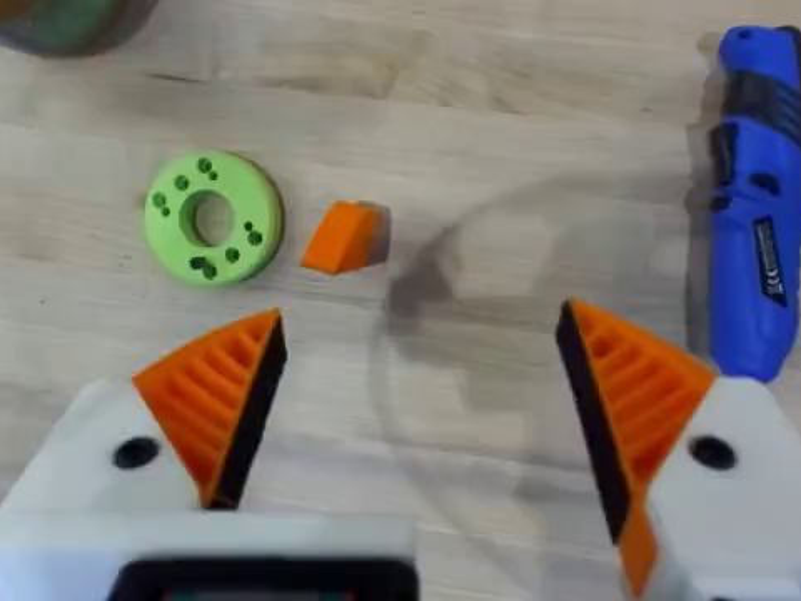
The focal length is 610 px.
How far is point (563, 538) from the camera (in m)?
0.407
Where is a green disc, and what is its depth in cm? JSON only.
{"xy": [201, 174], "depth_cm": 39.8}
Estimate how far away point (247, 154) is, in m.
0.414
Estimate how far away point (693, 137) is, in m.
0.382
